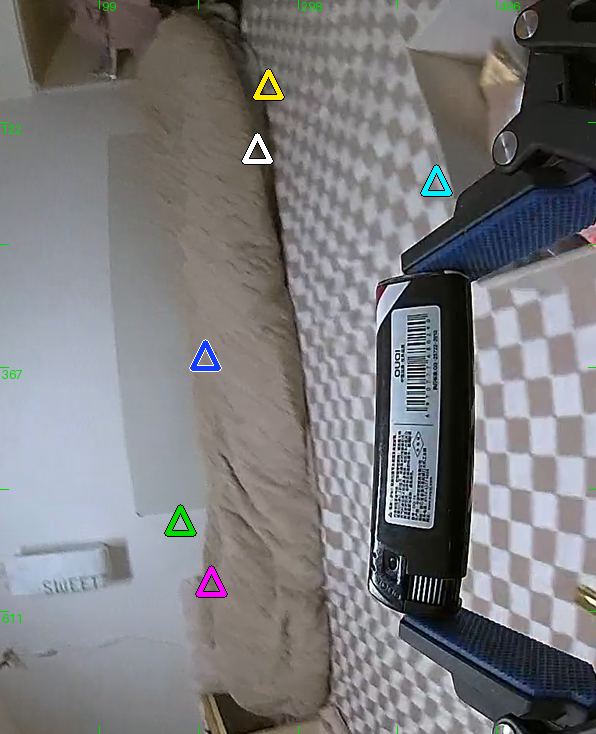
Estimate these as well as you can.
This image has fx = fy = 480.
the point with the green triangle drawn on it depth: 127.2 centimeters
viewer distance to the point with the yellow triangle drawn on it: 100.9 centimeters
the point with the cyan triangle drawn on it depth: 56.3 centimeters
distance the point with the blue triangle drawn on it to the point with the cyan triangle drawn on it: 74.0 centimeters
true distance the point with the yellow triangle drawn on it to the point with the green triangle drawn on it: 115.9 centimeters
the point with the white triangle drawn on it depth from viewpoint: 102.9 centimeters
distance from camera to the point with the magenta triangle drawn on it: 113.2 centimeters
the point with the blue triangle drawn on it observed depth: 115.4 centimeters
